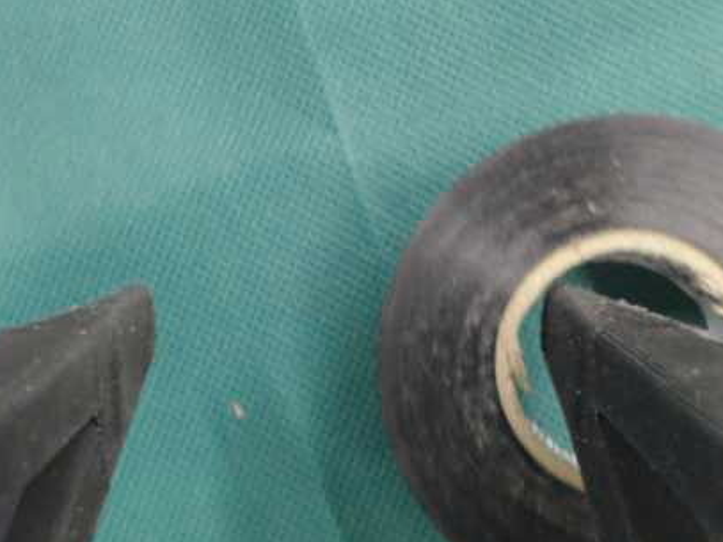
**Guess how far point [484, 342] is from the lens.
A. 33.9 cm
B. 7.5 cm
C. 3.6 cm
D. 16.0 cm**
D.

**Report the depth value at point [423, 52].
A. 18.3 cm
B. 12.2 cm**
A.

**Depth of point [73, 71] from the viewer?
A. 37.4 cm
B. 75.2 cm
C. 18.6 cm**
C.

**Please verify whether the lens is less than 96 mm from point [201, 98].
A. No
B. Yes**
A.

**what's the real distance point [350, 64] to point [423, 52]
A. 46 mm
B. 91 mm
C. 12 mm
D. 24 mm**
C.

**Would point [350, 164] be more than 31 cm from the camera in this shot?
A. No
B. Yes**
A.

